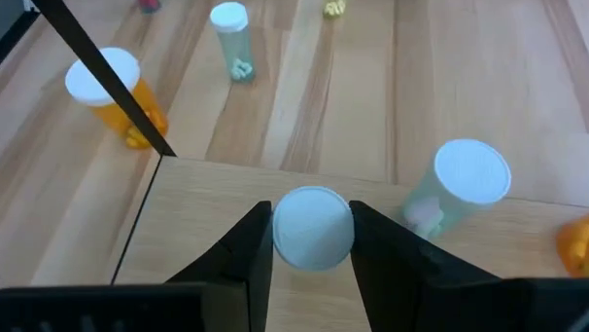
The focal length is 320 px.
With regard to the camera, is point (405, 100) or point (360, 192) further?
point (405, 100)

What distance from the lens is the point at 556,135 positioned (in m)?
0.240

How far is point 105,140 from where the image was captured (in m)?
0.252

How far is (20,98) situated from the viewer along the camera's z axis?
0.276 meters

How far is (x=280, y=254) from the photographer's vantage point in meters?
0.094

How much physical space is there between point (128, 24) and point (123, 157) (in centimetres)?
15.9

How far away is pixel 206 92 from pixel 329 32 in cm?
12.9

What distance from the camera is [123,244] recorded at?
0.696 feet

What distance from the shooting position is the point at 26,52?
30.4cm

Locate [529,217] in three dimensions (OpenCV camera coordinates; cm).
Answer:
(12.2, 2.7, 16.6)

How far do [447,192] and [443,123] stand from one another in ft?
0.515

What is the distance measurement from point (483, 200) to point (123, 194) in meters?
0.225

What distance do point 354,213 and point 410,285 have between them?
0.111 feet

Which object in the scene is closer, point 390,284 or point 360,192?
point 390,284

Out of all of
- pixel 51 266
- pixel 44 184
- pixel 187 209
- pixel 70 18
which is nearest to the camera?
pixel 70 18

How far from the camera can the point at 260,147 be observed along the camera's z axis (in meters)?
0.245

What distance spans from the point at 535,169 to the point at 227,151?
223mm

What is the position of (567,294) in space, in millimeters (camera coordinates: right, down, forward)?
(30, 14, 36)

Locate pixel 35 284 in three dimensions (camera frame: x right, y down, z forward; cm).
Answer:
(-16.9, 7.7, 20.1)

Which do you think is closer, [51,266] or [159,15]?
[51,266]

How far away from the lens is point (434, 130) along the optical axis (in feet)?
0.808

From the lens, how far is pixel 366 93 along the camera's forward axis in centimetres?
26.5

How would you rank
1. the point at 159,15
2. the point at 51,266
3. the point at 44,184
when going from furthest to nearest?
the point at 159,15, the point at 44,184, the point at 51,266
